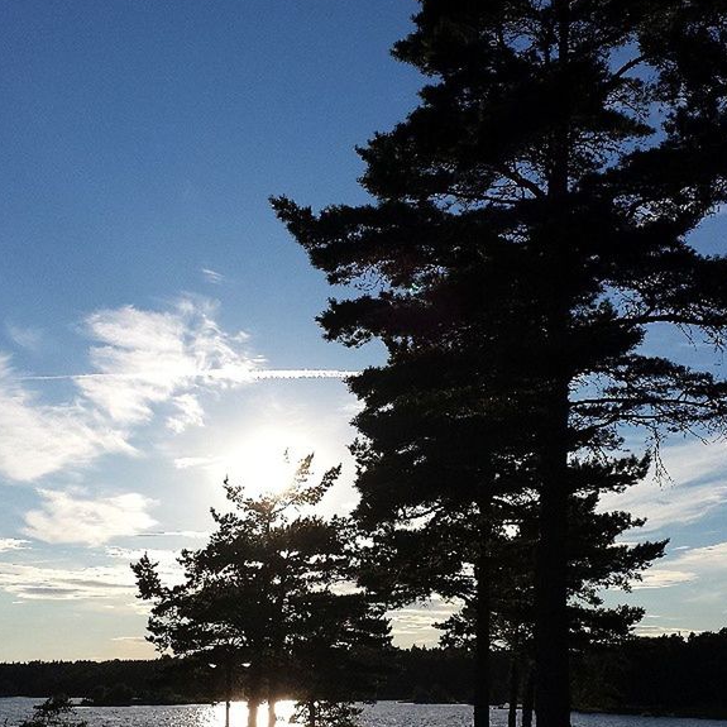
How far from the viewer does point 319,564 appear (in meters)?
33.5

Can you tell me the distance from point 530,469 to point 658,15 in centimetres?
912

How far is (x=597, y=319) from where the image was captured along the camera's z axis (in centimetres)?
1658

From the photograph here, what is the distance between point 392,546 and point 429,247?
9616 millimetres

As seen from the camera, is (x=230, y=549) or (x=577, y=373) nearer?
(x=577, y=373)

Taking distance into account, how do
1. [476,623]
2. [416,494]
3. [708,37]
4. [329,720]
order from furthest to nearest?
[329,720]
[476,623]
[416,494]
[708,37]

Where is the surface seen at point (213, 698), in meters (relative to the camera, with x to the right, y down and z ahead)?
(-7.92, 17.63, 43.43)

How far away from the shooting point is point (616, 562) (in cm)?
2845

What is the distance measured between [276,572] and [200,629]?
4.15m

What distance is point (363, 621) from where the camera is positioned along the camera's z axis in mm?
36597

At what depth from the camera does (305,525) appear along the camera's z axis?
33.5 meters

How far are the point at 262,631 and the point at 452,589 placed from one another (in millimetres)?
10458

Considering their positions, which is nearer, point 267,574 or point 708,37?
point 708,37

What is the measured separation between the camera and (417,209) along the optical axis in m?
15.2

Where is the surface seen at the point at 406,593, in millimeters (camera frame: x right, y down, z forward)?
(1307, 6996, 25142)

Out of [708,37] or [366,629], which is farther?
[366,629]

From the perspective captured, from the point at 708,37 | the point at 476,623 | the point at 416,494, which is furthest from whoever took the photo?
the point at 476,623

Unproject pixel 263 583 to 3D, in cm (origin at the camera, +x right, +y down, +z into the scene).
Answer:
(-403, 887, 3331)

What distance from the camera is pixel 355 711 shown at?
39.7 meters

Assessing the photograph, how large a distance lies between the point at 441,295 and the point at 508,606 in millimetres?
14941

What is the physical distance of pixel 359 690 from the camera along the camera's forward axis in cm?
3789

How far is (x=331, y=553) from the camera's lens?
3320 centimetres

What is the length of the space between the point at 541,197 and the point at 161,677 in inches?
1226
